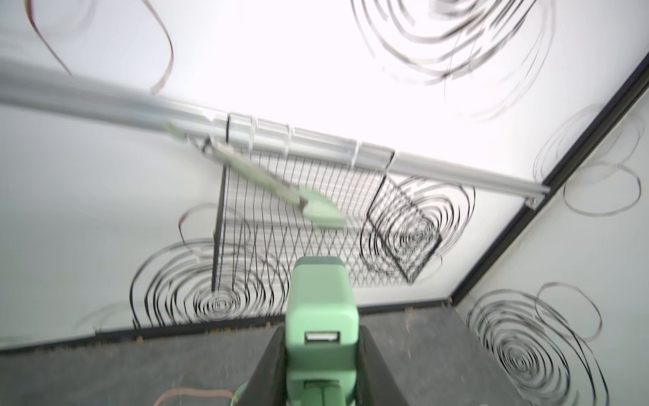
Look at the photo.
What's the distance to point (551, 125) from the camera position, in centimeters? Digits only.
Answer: 50.4
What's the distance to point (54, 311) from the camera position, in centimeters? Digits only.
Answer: 40.7
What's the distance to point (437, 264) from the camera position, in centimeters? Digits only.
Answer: 68.8
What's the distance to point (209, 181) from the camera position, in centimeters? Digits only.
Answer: 37.7
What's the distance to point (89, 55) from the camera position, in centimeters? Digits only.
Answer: 25.2
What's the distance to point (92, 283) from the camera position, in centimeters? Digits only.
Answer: 40.6
